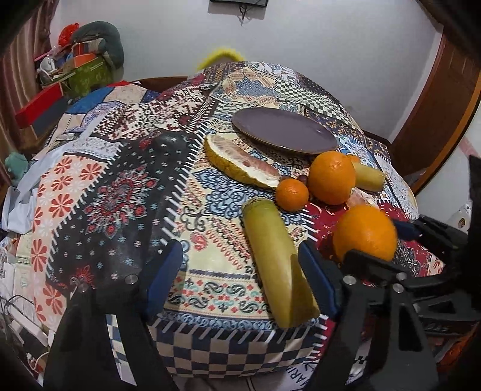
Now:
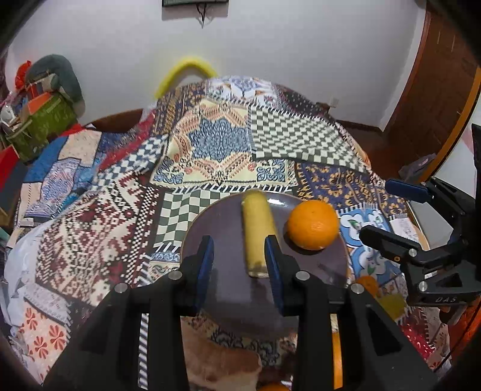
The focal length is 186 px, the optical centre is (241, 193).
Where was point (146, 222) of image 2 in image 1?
[207, 107]
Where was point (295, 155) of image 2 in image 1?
[304, 104]
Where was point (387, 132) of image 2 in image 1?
[395, 145]
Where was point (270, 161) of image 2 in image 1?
[288, 102]
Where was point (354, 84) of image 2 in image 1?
[367, 95]
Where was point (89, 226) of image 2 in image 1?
[164, 103]
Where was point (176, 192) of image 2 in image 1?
[226, 104]
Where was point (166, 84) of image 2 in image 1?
[203, 65]
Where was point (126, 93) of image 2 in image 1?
[164, 68]
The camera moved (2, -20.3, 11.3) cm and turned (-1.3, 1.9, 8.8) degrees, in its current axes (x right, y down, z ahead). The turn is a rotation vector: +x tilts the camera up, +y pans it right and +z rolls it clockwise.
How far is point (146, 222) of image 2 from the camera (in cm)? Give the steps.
Same point in image 1: (207, 107)
Lens distortion: too large to triangulate
Estimated depth ≈ 21.7 cm
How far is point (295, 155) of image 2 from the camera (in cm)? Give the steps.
Same point in image 1: (304, 104)
Lens distortion: too large to triangulate
Estimated depth ≈ 32.0 cm
